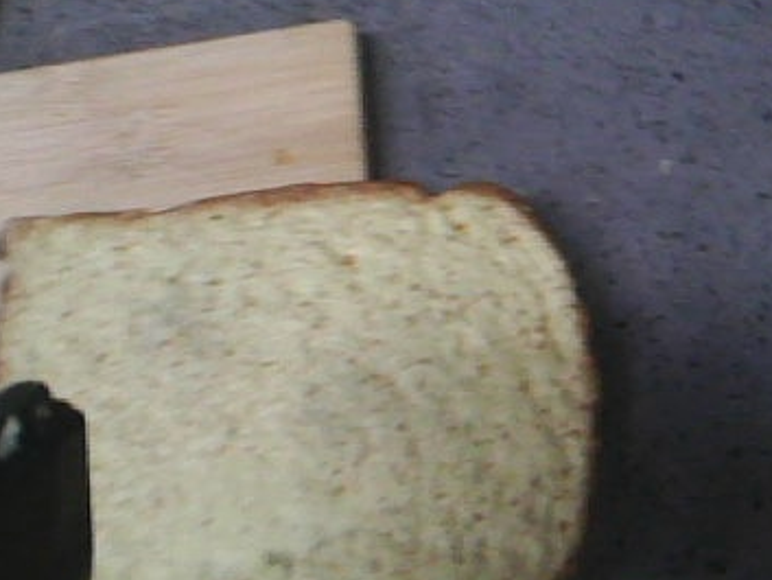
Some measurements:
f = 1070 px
the bread at column 331, row 384 left-right relation to gripper - left
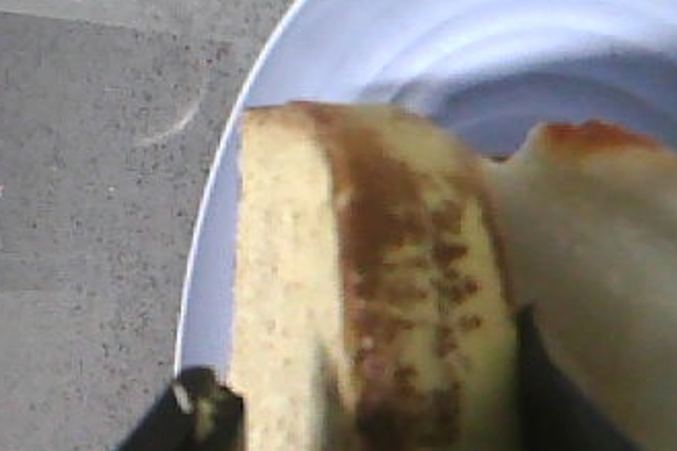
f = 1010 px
the plate at column 503, row 9 left-right relation to gripper - right
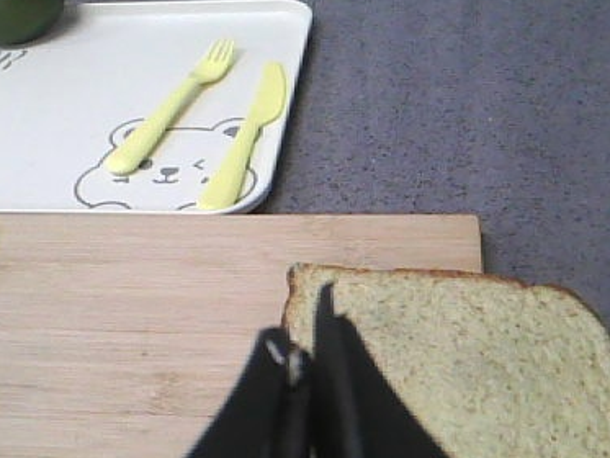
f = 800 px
the bread at column 504, row 367 left-right relation to gripper - right
